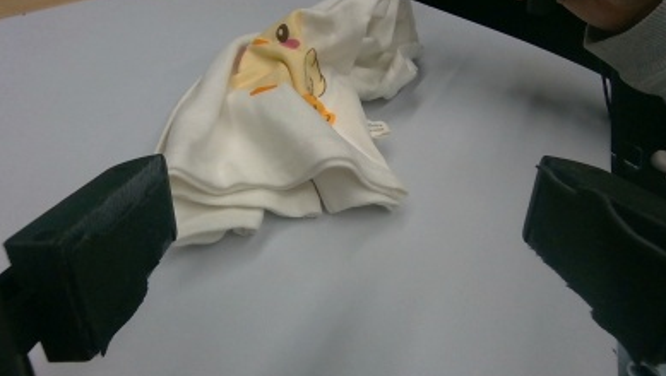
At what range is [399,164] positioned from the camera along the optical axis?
265 mm

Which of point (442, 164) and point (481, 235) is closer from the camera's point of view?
point (481, 235)

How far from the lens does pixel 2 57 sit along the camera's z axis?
26.5 cm

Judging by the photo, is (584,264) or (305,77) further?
(305,77)

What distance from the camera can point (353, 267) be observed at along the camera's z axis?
0.20 meters

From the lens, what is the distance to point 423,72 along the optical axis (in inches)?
14.84

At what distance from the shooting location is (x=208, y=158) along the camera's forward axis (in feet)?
0.67

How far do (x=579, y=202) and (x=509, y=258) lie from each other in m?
0.17

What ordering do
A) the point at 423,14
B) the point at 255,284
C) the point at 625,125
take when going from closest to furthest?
the point at 255,284, the point at 625,125, the point at 423,14

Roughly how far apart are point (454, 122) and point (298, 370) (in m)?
0.24

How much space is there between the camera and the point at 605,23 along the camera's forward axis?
0.998 ft

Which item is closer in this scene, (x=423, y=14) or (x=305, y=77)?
(x=305, y=77)

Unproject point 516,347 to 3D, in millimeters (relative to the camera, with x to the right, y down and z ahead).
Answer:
(92, 80, 190)

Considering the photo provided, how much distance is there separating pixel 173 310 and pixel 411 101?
0.25m

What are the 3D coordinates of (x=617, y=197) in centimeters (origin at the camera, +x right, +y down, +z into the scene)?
(5.0, 0.2, 6.6)

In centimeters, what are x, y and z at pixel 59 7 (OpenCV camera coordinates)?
(-25.3, -16.7, 32.9)

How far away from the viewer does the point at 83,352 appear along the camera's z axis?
6.0cm

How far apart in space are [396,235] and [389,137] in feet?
0.31

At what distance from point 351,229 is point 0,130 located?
0.22 metres

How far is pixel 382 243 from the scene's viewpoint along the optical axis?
21.4 centimetres

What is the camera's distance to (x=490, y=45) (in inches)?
18.31

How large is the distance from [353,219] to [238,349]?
0.314 ft

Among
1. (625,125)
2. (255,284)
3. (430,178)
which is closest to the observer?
(255,284)
